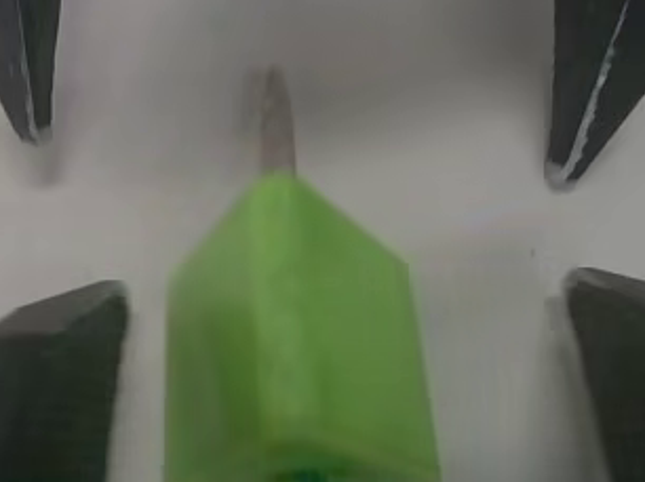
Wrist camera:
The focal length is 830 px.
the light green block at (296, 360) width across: 3 cm.
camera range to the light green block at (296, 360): 8 cm.
